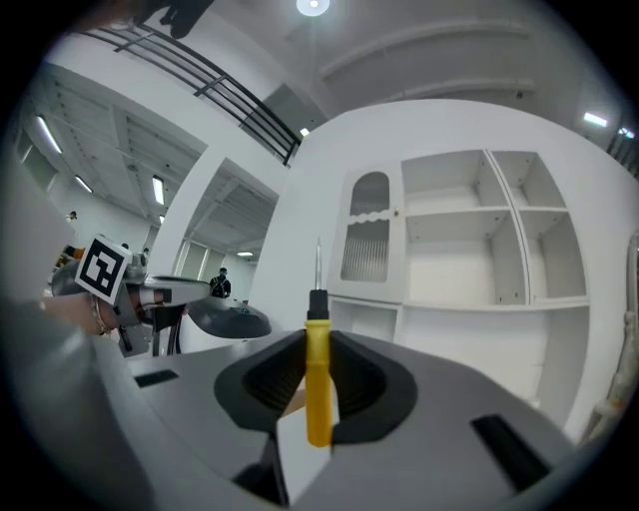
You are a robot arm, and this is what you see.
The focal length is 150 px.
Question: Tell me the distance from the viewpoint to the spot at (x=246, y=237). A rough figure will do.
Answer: 3966 mm

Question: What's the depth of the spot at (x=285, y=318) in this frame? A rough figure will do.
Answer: 1047 mm

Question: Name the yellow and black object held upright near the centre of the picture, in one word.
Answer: Screwdriver

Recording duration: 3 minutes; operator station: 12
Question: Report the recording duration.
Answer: The recording duration is 3 minutes.

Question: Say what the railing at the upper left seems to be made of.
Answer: The railing seems to be made of dark metal.

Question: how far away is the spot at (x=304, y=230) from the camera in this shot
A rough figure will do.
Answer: 1241 mm

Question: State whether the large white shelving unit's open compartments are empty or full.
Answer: The open compartments look empty.

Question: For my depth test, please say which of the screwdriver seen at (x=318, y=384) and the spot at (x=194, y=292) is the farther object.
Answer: The spot at (x=194, y=292)

